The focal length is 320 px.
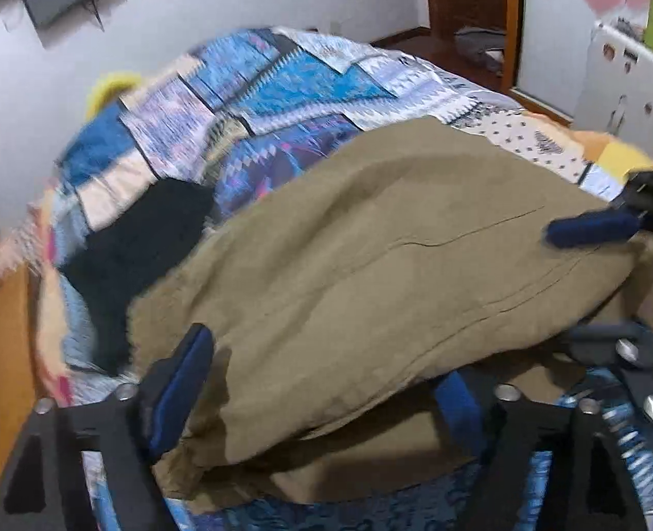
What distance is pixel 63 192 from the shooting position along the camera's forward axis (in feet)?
1.583

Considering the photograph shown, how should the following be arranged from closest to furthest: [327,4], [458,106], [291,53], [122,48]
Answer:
[458,106], [291,53], [122,48], [327,4]

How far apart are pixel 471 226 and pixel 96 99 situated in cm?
153.2

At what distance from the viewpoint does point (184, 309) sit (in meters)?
0.183

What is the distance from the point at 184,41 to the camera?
1078 millimetres

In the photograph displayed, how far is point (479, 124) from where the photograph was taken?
1.256ft

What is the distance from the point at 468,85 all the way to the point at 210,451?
0.635 meters

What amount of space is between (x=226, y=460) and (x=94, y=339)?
0.327 m

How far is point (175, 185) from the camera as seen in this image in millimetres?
437

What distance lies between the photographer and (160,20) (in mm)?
933

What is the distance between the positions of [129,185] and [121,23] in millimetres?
1047

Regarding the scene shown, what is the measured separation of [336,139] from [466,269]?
261 millimetres

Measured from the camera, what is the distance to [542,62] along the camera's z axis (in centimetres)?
91.3

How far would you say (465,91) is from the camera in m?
0.463

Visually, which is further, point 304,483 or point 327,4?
point 327,4

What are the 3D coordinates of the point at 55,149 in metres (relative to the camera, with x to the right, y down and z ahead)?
(-1.222, -0.502, 0.959)

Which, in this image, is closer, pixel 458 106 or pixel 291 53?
pixel 458 106

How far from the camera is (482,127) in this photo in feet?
1.233

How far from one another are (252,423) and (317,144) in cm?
29.8

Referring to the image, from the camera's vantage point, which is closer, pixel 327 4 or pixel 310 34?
pixel 310 34

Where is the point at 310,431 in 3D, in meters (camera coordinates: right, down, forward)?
(-0.006, 0.064, 0.110)

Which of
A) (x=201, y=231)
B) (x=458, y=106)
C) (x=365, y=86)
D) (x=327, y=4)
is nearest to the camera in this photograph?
(x=201, y=231)

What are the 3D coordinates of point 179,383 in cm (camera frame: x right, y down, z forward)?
(-4.3, 3.6, 8.2)
